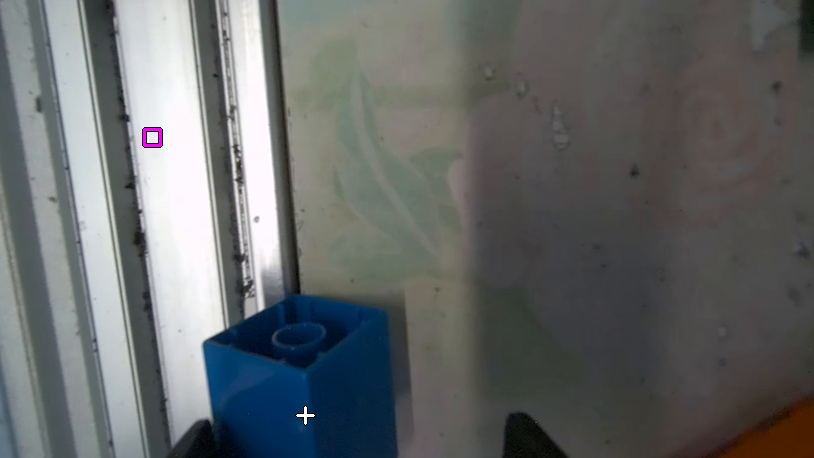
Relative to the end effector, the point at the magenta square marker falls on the left.
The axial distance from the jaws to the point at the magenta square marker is 4.9 cm.
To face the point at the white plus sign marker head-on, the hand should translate 0.9 cm left and 1.3 cm up.
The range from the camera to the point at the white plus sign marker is 8.5 cm.
